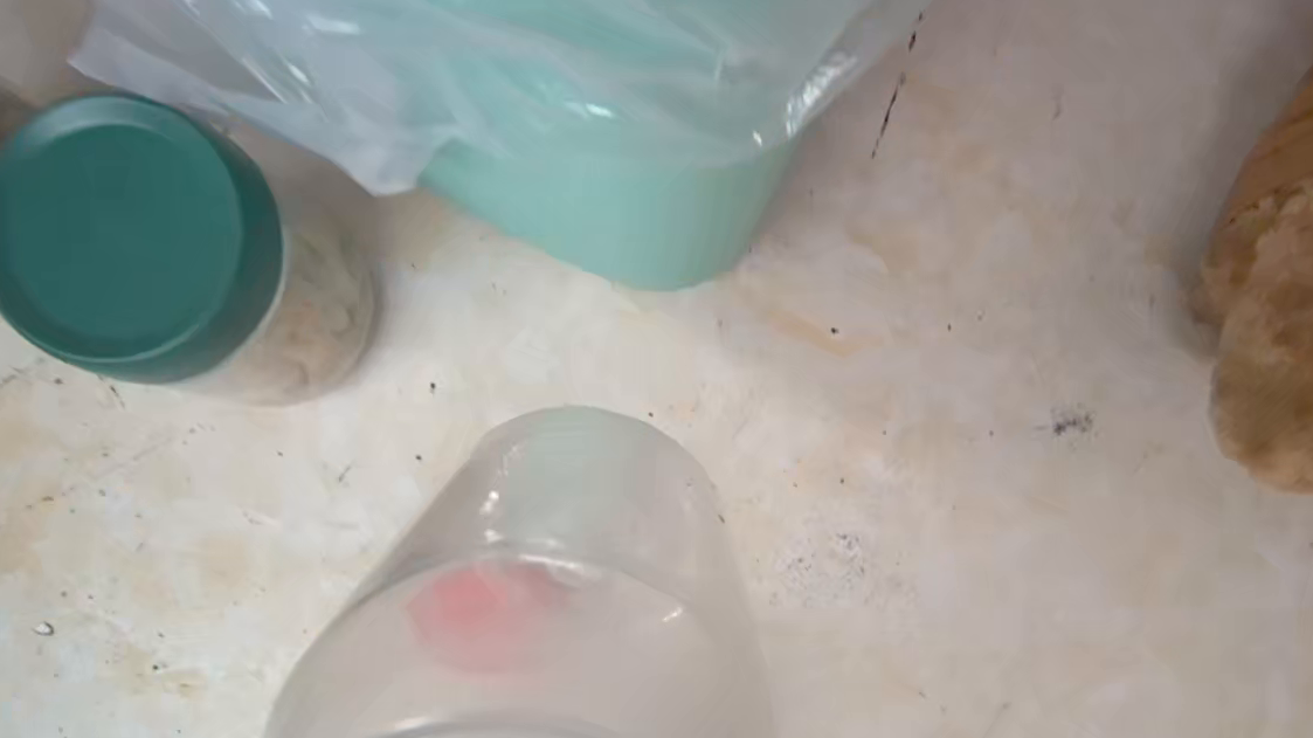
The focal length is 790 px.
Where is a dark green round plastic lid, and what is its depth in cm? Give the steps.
Position in the image: (128, 215)
Edges: (66, 360), (187, 118)
Span in the image = √((187 - 66)² + (360 - 118)²) = 271 px
True span ≈ 7.9 cm
Distance = focal length × true span / span in the image = 790 × 7.9 / 271 = 23.0 cm
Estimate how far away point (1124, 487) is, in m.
0.386
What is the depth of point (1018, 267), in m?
0.383
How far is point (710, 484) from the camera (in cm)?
36.7
